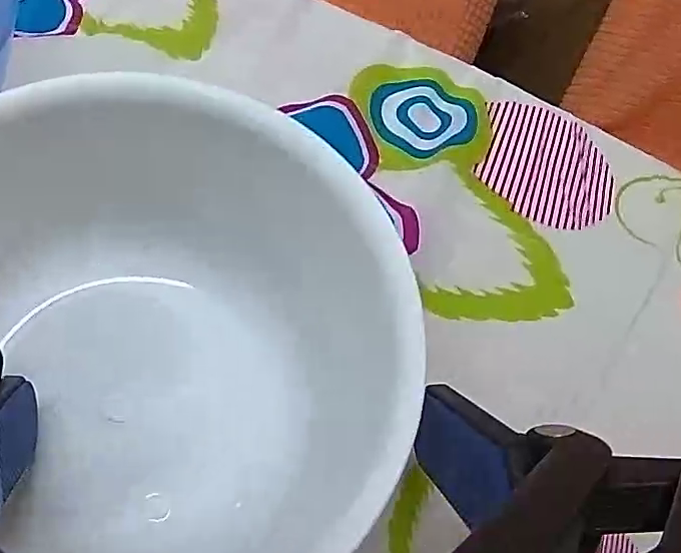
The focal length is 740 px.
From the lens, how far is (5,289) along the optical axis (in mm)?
146

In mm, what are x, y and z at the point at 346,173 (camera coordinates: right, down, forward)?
(1, -19, 142)

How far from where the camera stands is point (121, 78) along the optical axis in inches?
5.64

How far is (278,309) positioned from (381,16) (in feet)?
1.795

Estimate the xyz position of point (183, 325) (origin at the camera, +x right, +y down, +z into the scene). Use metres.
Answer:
(-0.033, 0.010, 0.154)

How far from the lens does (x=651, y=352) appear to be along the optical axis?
8.21 inches

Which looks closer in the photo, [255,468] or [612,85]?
[255,468]

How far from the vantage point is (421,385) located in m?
0.126

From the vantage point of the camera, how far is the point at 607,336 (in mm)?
208

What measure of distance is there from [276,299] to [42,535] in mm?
66

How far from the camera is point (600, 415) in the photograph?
19.3 centimetres

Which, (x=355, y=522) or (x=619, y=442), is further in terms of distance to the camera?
(x=619, y=442)

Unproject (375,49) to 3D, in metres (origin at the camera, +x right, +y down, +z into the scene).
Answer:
(0.014, -0.081, 0.263)

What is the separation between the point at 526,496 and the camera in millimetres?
83

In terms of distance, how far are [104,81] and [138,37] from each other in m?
0.109

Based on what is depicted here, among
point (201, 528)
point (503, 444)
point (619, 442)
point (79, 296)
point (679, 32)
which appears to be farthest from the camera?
point (679, 32)

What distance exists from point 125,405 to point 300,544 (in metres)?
0.048

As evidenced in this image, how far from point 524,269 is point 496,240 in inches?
0.48

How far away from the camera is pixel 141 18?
0.810ft

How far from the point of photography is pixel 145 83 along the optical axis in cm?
14.4

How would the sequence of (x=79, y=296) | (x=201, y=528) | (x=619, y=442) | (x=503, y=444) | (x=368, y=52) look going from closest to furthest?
(x=503, y=444) → (x=201, y=528) → (x=79, y=296) → (x=619, y=442) → (x=368, y=52)

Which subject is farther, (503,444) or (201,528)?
(201,528)
